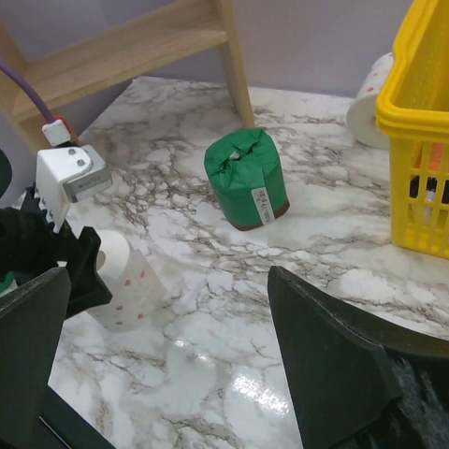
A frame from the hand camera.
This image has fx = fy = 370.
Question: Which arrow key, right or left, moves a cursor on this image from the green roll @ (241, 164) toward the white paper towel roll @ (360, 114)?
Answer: Right.

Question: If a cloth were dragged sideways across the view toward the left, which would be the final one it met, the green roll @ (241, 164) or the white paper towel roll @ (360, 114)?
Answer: The green roll.

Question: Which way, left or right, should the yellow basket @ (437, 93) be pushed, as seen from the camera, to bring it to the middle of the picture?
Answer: Left.

